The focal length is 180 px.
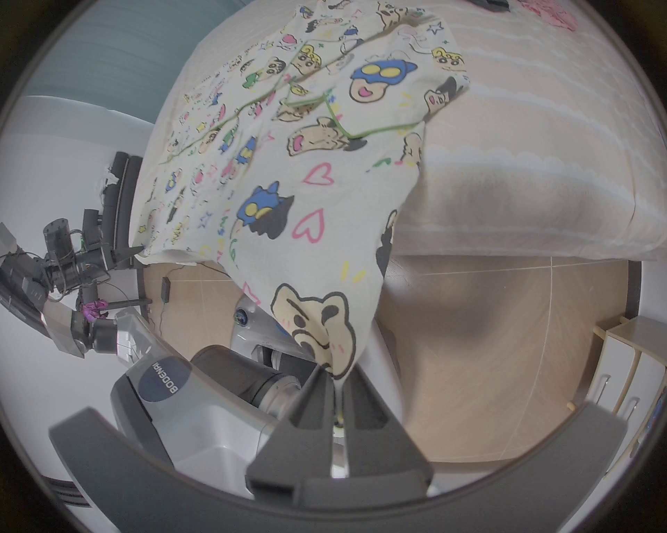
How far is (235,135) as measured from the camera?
17.2 cm

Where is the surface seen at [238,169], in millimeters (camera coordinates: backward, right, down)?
(-155, -96, -99)

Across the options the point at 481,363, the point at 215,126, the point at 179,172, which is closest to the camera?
the point at 215,126

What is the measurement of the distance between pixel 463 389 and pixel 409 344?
0.267 meters

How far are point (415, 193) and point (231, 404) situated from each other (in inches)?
10.56

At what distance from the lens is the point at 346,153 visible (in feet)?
0.350

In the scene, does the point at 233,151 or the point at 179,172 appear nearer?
the point at 233,151

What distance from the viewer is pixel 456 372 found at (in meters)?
0.459

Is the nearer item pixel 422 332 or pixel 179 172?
pixel 179 172

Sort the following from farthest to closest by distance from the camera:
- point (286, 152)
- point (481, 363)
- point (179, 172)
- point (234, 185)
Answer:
point (481, 363), point (179, 172), point (234, 185), point (286, 152)

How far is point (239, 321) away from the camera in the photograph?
414 mm

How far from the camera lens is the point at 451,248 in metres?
0.148

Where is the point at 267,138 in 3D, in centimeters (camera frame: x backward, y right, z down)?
(-14.2, -6.2, -12.1)

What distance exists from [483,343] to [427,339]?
0.191 m

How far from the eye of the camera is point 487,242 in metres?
0.129

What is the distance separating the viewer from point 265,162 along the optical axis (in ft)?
0.444

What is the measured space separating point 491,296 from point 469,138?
1.742ft

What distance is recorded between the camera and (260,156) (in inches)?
5.57

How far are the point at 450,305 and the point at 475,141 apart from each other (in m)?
0.490

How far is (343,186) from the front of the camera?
0.100 metres

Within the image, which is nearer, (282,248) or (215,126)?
(282,248)

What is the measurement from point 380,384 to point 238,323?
1.197 ft

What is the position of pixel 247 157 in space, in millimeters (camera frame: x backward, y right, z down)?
(-151, -85, -109)
